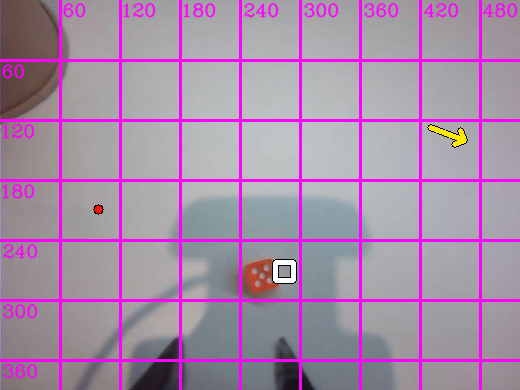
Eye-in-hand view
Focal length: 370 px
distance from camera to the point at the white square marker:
6.3 inches
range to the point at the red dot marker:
6.3 inches
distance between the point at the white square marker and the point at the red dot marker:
3.3 inches
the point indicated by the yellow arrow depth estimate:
7.1 inches
